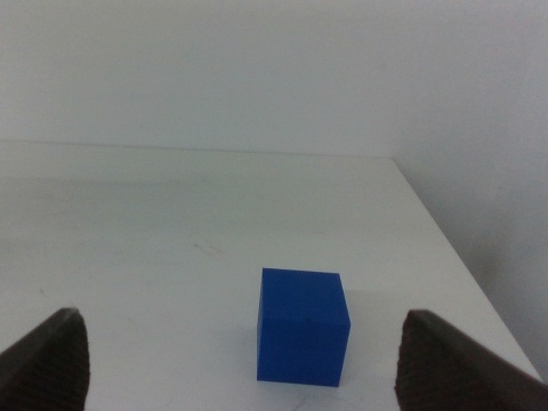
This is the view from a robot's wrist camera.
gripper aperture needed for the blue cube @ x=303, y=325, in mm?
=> Roughly 50 mm.
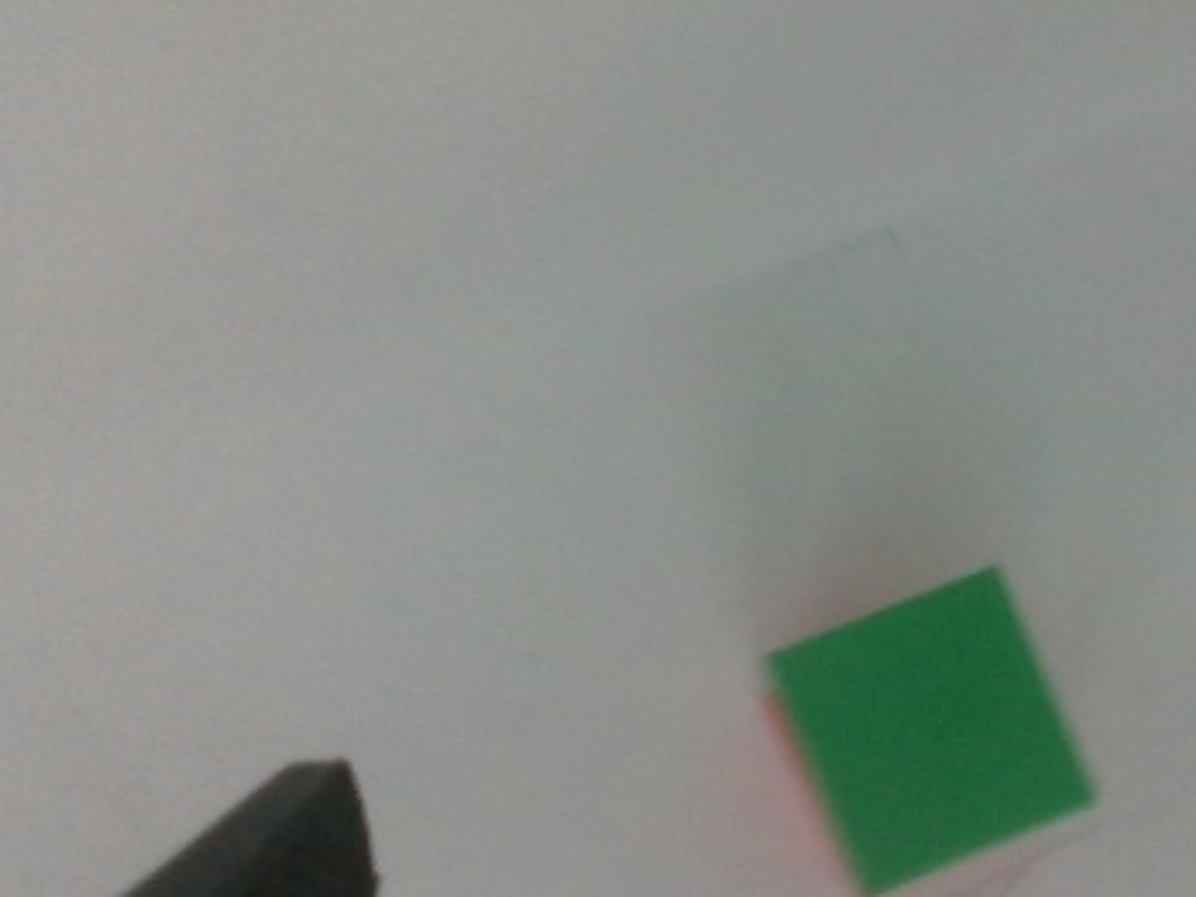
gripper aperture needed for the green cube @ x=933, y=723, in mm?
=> Roughly 47 mm.
